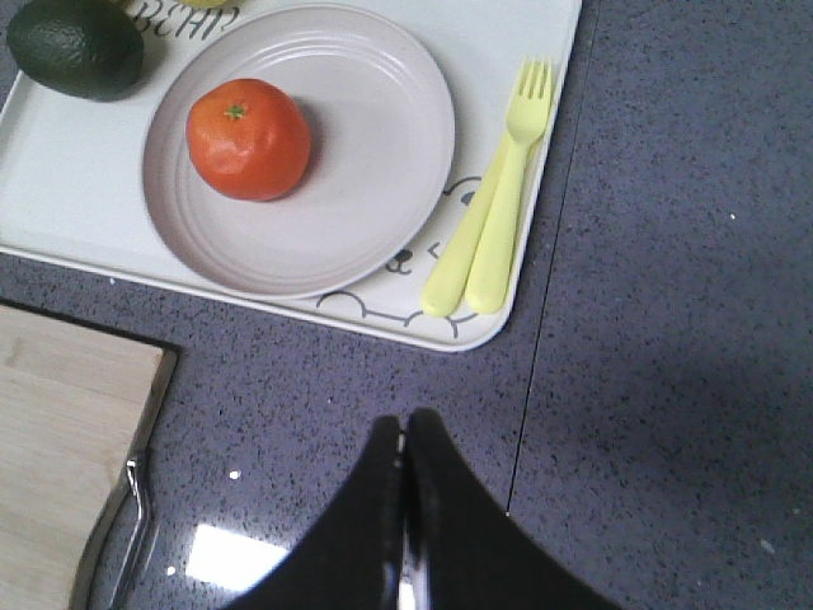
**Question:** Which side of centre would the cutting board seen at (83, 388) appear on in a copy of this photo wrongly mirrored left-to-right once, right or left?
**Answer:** right

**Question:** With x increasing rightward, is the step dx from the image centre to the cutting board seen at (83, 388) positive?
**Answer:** no

